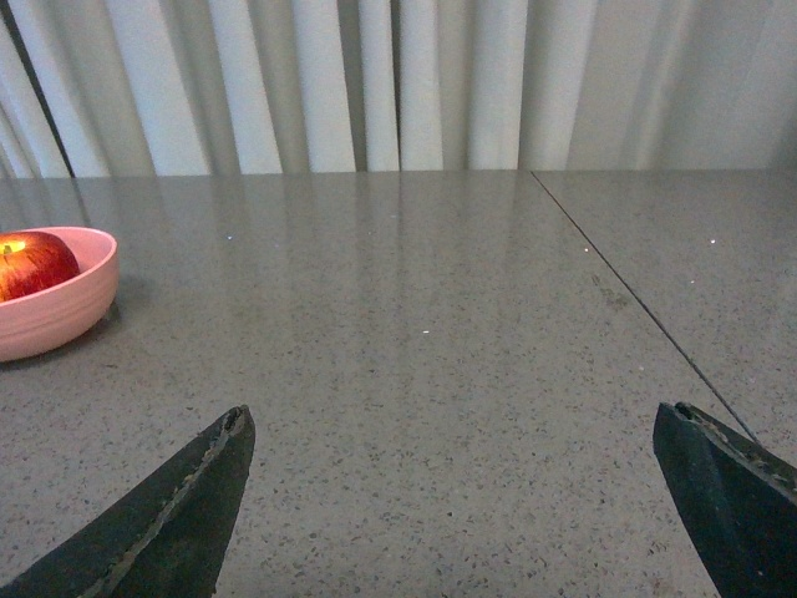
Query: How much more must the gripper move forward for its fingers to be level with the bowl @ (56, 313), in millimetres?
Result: The gripper's remaining advance to be level with the bowl @ (56, 313) is 180 millimetres.
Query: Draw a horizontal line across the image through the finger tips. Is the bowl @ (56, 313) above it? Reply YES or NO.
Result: YES.
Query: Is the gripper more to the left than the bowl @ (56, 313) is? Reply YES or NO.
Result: NO
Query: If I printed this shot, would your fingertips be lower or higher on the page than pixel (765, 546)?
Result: In the shot, the fingertips appear higher than pixel (765, 546).
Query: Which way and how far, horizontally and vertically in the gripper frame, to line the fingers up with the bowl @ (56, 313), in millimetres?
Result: To line the gripper up with the bowl @ (56, 313) in its own frame, it should move 217 millimetres to the left and 84 millimetres down.
